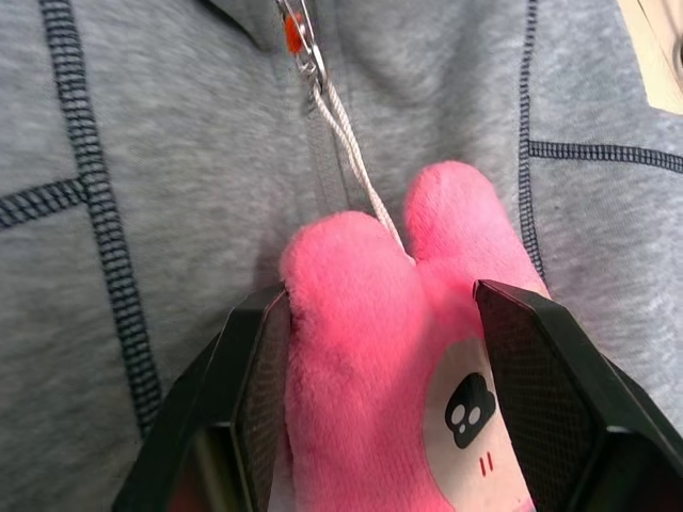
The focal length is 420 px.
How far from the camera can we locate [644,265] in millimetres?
134

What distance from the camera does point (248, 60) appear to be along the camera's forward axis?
0.111 m

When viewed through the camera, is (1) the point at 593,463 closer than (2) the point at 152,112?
Yes

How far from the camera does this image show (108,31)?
88 millimetres

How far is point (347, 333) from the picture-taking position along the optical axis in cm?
8.8

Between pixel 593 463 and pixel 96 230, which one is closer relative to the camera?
pixel 593 463

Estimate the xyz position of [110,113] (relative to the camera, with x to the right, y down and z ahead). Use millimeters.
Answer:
(-46, -29, 86)

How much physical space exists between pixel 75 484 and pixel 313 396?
4.6 centimetres

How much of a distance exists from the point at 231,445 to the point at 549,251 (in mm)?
121

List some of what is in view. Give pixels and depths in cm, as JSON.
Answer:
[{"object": "pink plush toy", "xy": [406, 353], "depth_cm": 9.1}]

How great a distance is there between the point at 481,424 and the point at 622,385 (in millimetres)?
43

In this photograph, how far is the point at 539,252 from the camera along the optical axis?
14.0 centimetres

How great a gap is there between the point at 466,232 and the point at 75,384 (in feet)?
0.306

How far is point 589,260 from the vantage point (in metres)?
0.137

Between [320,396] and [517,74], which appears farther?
[517,74]

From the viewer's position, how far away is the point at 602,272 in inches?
5.33

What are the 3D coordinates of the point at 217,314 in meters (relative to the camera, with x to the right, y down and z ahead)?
(-0.026, 0.013, 0.093)

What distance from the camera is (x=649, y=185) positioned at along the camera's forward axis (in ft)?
0.456
